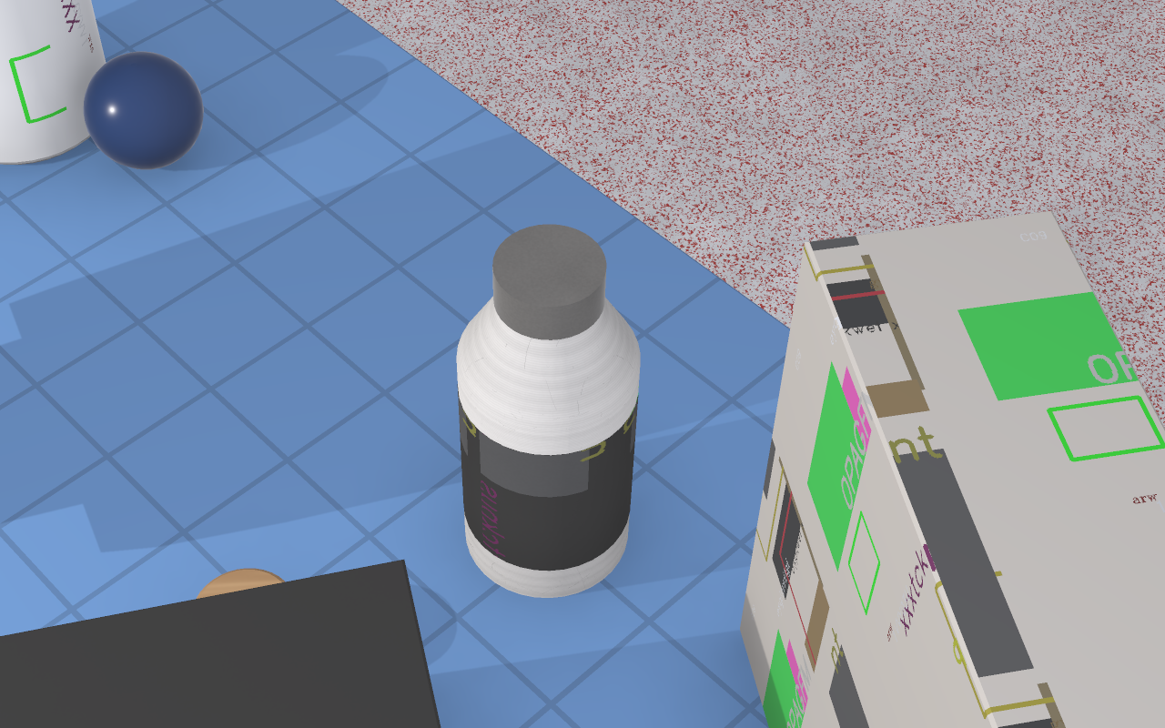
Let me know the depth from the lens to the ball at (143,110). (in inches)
24.6 inches.
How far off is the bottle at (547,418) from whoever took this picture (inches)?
18.6 inches.
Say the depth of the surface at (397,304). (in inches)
24.2 inches.
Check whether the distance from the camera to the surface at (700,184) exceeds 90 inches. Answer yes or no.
No.
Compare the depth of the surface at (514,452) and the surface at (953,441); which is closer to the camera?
The surface at (953,441).
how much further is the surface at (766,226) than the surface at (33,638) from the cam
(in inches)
47.9 inches.
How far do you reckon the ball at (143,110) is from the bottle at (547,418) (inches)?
9.3 inches.
